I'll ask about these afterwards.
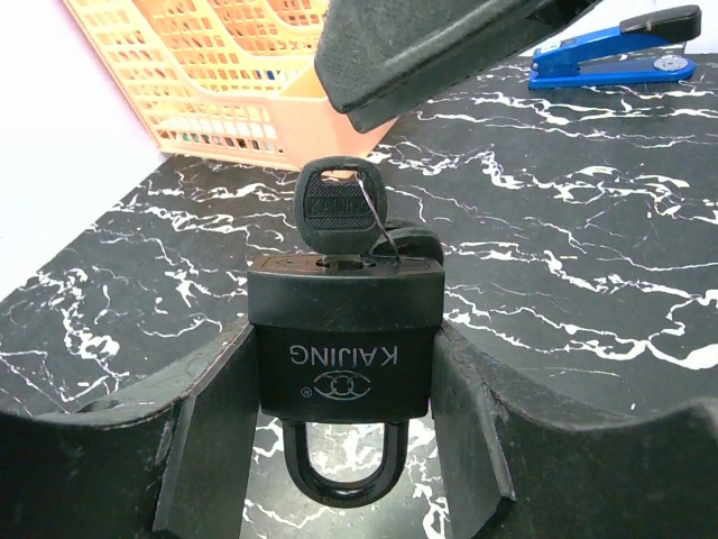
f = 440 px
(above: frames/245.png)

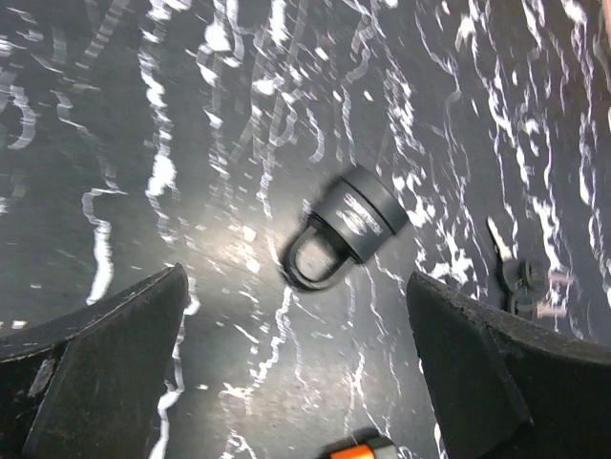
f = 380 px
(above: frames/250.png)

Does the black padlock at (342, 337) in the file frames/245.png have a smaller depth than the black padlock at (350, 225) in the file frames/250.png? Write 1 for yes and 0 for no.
1

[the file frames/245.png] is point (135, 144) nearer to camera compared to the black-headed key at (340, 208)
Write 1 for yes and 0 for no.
0

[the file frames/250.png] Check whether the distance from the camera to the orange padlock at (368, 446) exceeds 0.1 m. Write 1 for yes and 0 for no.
1

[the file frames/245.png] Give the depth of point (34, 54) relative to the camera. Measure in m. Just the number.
0.459

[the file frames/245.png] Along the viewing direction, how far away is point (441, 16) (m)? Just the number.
0.082

